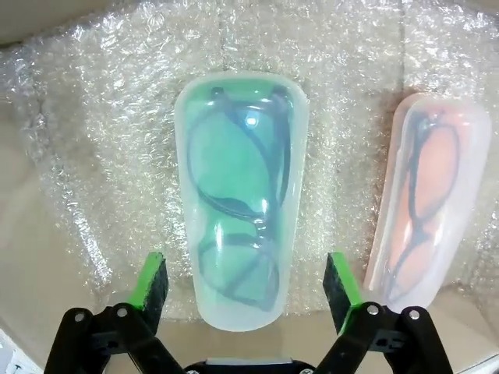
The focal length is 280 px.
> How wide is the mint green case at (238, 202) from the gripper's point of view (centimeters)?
6.8 cm
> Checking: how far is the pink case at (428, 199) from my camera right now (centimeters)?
14.4 cm
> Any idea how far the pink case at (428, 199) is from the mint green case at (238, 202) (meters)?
0.112 m
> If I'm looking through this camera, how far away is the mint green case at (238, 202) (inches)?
5.6 in
